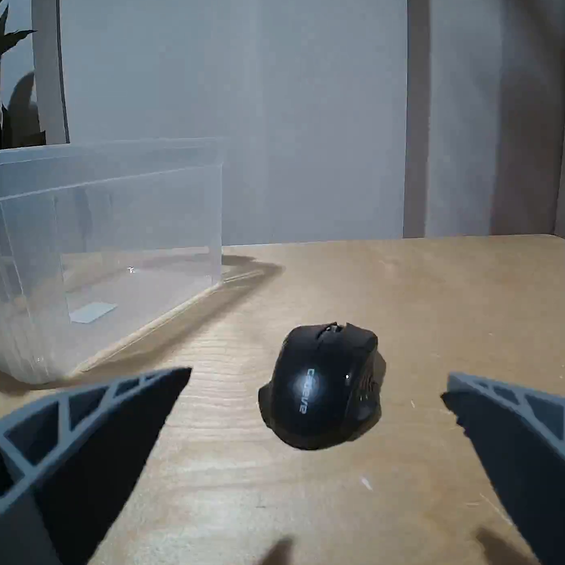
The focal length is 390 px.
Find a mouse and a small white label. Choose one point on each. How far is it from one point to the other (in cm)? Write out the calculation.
Mouse: at (321, 382), depth ≈ 22.3 cm
Small white label: at (92, 312), depth ≈ 28.8 cm
Gap across the image ≈ 17.6 cm
Depth gap = 28.8 − 22.3 = 6.5 cm
Total distance = √(gap across the image² + depth gap²) = √(17.6² + 6.5²) = 18.8 cm
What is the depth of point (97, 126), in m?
1.48
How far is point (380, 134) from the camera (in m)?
1.43
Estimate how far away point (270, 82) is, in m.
1.34
